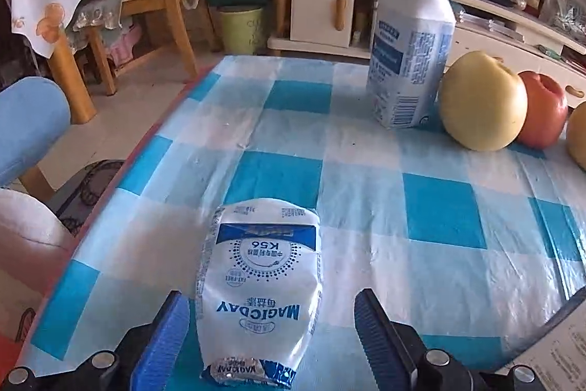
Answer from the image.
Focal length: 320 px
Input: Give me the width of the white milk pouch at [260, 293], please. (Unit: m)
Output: 0.05m.
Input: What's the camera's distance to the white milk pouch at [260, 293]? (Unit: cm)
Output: 13cm.
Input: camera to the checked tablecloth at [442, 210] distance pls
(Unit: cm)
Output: 18cm.
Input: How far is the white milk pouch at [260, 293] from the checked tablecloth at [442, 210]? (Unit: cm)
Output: 13cm.
